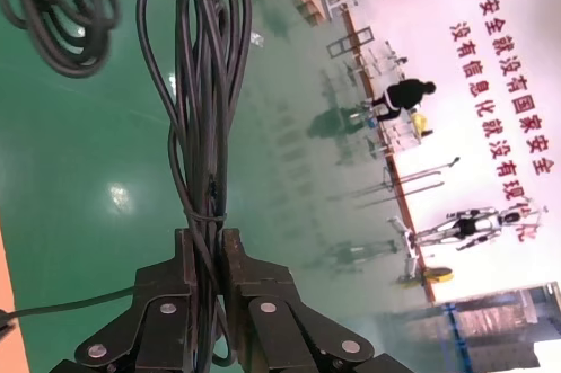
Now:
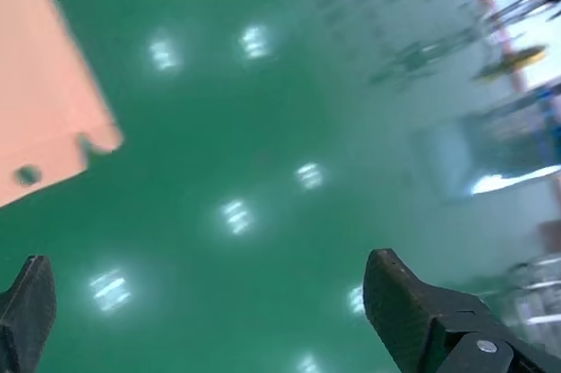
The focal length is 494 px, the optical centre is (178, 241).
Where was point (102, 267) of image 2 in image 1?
out of view
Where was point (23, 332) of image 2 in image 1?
on the gripper
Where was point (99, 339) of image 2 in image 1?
out of view
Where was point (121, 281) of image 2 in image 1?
out of view
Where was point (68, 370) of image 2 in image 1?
out of view
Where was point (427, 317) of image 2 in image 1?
on the gripper
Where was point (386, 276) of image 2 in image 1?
on the gripper
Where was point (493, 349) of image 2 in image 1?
on the gripper
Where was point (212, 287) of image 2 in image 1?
out of view
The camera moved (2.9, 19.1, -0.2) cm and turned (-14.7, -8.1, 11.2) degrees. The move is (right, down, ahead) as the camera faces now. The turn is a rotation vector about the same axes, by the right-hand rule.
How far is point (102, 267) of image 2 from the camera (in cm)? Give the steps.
Same point in image 1: out of view, so can't triangulate
Estimated depth ≈ 61.9 cm
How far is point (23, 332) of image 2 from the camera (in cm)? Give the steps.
Same point in image 1: it moves with the camera, so can't triangulate
Estimated depth ≈ 11.9 cm
